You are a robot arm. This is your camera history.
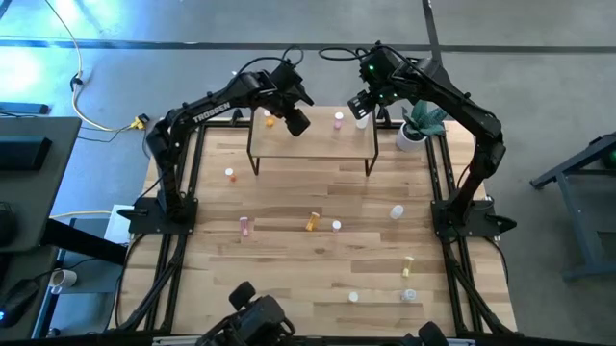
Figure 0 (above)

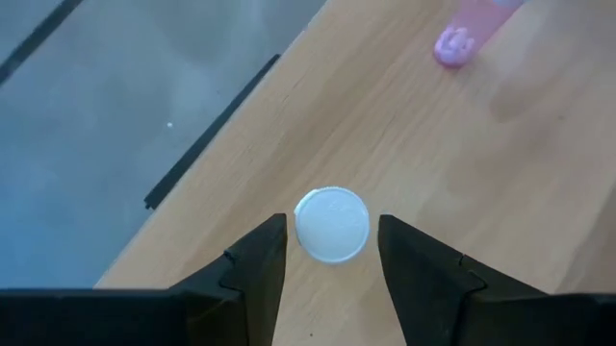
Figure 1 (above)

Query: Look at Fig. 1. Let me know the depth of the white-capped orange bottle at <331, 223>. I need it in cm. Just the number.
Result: 10.6
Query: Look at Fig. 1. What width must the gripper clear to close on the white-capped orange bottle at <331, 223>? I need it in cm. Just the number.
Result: 2.5
